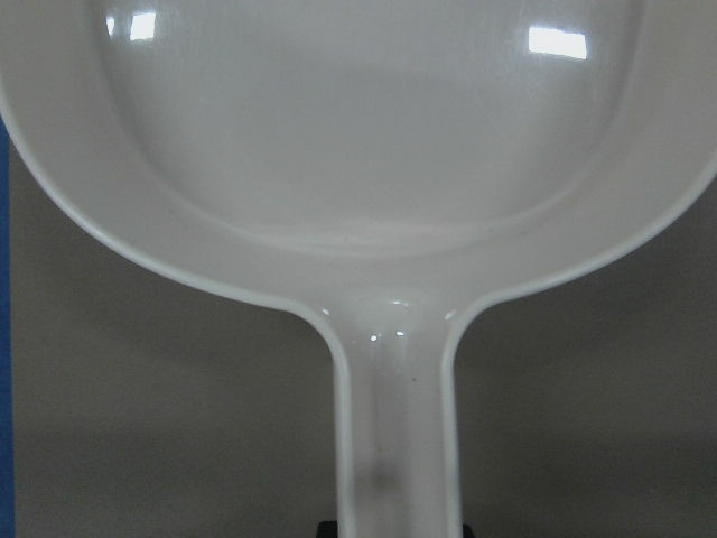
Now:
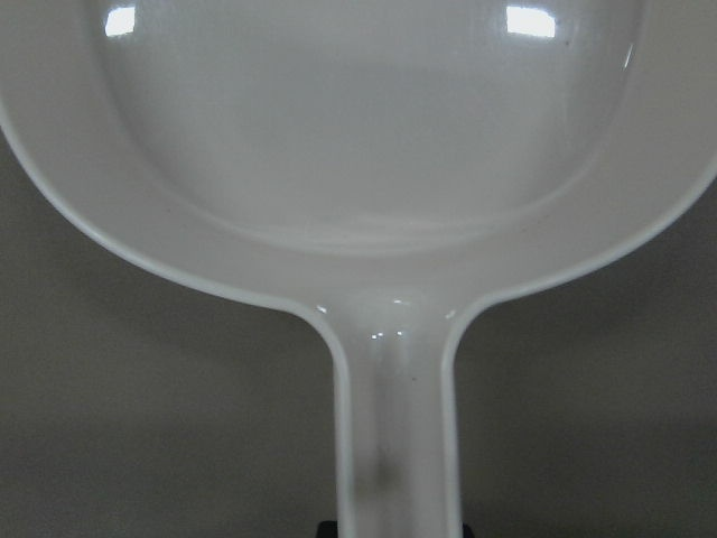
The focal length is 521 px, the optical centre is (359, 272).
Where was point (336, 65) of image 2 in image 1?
[417, 40]
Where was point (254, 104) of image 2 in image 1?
[339, 73]
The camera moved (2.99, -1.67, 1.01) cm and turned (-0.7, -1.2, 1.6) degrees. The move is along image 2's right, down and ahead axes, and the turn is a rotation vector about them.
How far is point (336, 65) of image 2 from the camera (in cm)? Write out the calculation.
Same point in image 1: (417, 40)
Lens distortion: small
With the camera's turn undone = (417, 40) rotated by (0.7, 1.2, -1.6) degrees = (422, 30)
Disparity in x = 422 − 336 = 86 px
Pixels from centre = 422 − 359 = 63 px
Depth = (focal length × move right − pixels from centre × move ahead) ÷ disparity = (521 × 2.99 − 63 × 1.01) ÷ 86 = (1557.79 − 63.63) ÷ 86 = 1494.16 ÷ 86 = 17.4 cm
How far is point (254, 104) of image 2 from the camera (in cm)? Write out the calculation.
Same point in image 1: (339, 73)
Lens distortion: small
With the camera's turn undone = (339, 73) rotated by (0.7, 1.2, -1.6) degrees = (344, 66)
Disparity in x = 344 − 254 = 90 px
Pixels from centre = 344 − 359 = -15 px
Depth = (focal length × move right − pixels from centre × move ahead) ÷ disparity = (521 × 2.99 − (-15) × 1.01) ÷ 90 = (1557.79 − (-15.15)) ÷ 90 = 1572.94 ÷ 90 = 17.5 cm
